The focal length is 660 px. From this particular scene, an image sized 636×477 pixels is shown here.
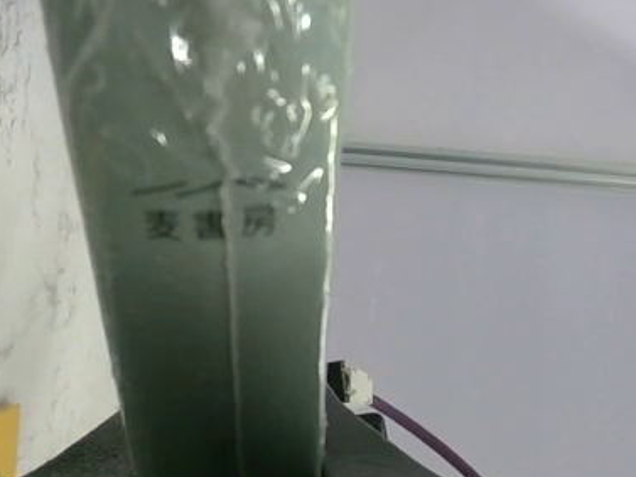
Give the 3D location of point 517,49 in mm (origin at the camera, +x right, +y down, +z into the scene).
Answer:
(215, -205, 762)

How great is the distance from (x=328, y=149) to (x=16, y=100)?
1.788ft

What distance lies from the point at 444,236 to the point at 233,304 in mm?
900

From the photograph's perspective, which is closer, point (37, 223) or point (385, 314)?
point (37, 223)

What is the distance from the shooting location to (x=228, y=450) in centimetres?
7.3

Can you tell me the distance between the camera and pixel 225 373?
69 mm

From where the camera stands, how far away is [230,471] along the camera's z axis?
0.074 meters

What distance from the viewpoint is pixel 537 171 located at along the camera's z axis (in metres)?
0.962

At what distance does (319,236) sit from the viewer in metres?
0.065

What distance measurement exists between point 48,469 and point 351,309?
0.838m

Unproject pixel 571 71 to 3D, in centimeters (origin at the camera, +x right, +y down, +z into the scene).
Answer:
(28.1, -18.6, 78.8)

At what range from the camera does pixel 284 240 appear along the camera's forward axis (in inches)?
2.52

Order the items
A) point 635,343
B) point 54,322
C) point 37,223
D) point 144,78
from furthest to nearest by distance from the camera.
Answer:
1. point 635,343
2. point 54,322
3. point 37,223
4. point 144,78

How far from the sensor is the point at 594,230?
37.02 inches

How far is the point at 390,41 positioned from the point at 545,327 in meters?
0.421

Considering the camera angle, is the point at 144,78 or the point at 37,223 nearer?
the point at 144,78

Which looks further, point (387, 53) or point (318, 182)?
point (387, 53)

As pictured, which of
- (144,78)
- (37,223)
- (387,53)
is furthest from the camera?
(387,53)

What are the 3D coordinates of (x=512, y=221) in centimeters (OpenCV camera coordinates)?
(26.5, -2.2, 95.1)

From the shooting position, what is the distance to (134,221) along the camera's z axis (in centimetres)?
6.1

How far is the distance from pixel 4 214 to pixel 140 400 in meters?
0.523

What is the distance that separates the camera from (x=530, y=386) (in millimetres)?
866

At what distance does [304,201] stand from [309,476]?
0.114 ft
